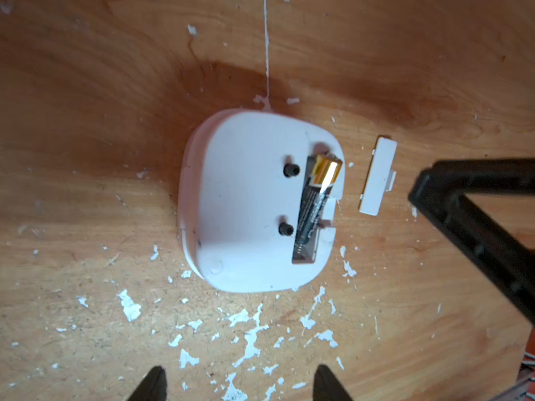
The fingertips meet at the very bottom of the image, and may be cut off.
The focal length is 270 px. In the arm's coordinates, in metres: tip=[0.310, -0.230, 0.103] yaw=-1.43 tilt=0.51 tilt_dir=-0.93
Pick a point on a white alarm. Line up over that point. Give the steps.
White alarm: at (238, 206)
Spot straight below the gripper: (181, 286)
Error right in the picture ≈ 0.020 m
Error up in the picture ≈ 0.052 m
Picture right, in the arm's axes = (cos(yaw), sin(yaw)) = (cos(-1.43), sin(-1.43)) = (0.140, -0.990)
Picture up, in the arm's axes = (-sin(yaw), cos(yaw)) = (0.990, 0.140)
Move = error right × picture right + error up × picture up = 0.020 × (0.140, -0.990) + 0.052 × (0.990, 0.140) = (0.054, -0.013) m
Goal = tip + move = (0.310, -0.230) + (0.054, -0.013) = (0.364, -0.243) m
Length of the move = √(0.054² + (-0.013)²) = 0.056 m
Lined up to begin with (within 0.02 m)? 0.056 ≥ 0.02, so no
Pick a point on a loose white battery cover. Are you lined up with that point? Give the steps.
Loose white battery cover: at (376, 176)
Spot straight below the gripper: (181, 286)
Error right in the picture ≈ 0.161 m
Error up in the picture ≈ 0.060 m
Picture right, in the arm's axes = (cos(yaw), sin(yaw)) = (cos(-1.43), sin(-1.43)) = (0.140, -0.990)
Picture up, in the arm's axes = (-sin(yaw), cos(yaw)) = (0.990, 0.140)
Move = error right × picture right + error up × picture up = 0.161 × (0.140, -0.990) + 0.060 × (0.990, 0.140) = (0.082, -0.151) m
Goal = tip + move = (0.310, -0.230) + (0.082, -0.151) = (0.392, -0.381) m
Length of the move = √(0.082² + (-0.151)²) = 0.172 m
Lined up (within 0.02 m)? 0.172 ≥ 0.02, so no
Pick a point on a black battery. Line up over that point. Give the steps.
Black battery: at (315, 206)
Spot straight below the gripper: (181, 286)
Error right in the picture ≈ 0.065 m
Error up in the picture ≈ 0.049 m
Picture right, in the arm's axes = (cos(yaw), sin(yaw)) = (cos(-1.43), sin(-1.43)) = (0.140, -0.990)
Picture up, in the arm's axes = (-sin(yaw), cos(yaw)) = (0.990, 0.140)
Move = error right × picture right + error up × picture up = 0.065 × (0.140, -0.990) + 0.049 × (0.990, 0.140) = (0.058, -0.057) m
Goal = tip + move = (0.310, -0.230) + (0.058, -0.057) = (0.368, -0.287) m
Length of the move = √(0.058² + (-0.057)²) = 0.081 m
Lined up to begin with (within 0.02 m)? 0.081 ≥ 0.02, so no
